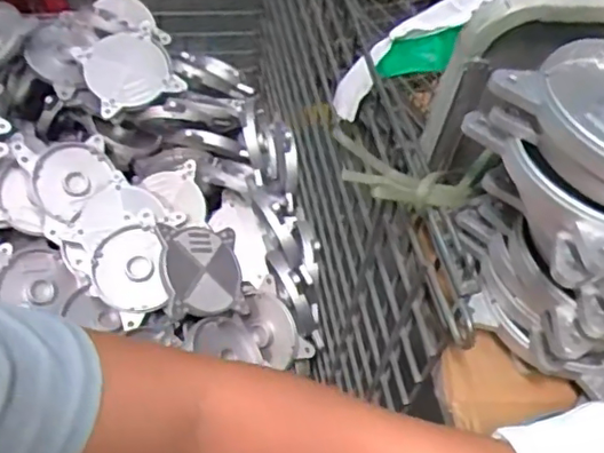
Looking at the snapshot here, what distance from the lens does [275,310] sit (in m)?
1.01

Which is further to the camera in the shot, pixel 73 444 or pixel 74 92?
pixel 74 92

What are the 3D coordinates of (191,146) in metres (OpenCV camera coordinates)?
(-0.190, -0.137, 1.113)

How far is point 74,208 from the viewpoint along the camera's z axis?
3.441ft

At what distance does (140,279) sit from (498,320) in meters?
0.58

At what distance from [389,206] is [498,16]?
22.2 cm

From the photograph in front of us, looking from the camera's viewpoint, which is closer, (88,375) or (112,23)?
(88,375)

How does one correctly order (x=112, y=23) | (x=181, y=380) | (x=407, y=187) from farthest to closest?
(x=112, y=23) → (x=407, y=187) → (x=181, y=380)

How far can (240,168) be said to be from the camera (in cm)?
108.7

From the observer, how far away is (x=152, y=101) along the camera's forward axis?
1036 mm

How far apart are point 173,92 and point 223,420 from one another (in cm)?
81.0

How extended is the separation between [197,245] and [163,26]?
20.06 inches

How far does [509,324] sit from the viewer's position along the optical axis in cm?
52.5

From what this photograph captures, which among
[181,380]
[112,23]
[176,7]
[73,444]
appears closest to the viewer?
[73,444]

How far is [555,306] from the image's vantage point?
471 mm

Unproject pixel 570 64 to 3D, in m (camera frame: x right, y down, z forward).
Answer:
(0.192, -0.116, 0.463)

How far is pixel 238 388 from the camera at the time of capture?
0.38 meters

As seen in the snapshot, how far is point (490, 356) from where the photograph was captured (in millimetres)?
535

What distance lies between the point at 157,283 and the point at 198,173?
0.598 feet

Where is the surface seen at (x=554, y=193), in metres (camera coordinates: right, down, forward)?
(0.164, -0.021, 0.421)

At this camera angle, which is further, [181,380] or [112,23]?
[112,23]

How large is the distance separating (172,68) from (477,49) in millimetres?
712

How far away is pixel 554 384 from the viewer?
0.53 metres
